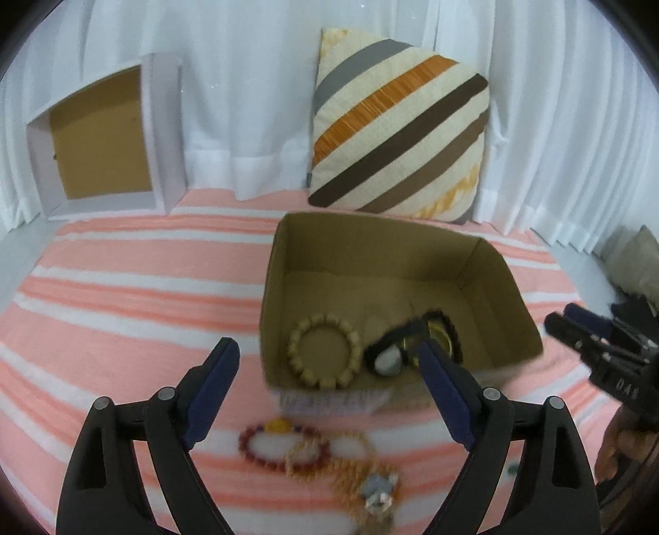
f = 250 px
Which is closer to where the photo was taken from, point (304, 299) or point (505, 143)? Point (304, 299)
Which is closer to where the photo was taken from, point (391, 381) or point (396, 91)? Point (391, 381)
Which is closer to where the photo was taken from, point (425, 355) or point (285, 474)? Point (425, 355)
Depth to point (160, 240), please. About 35.3 centimetres
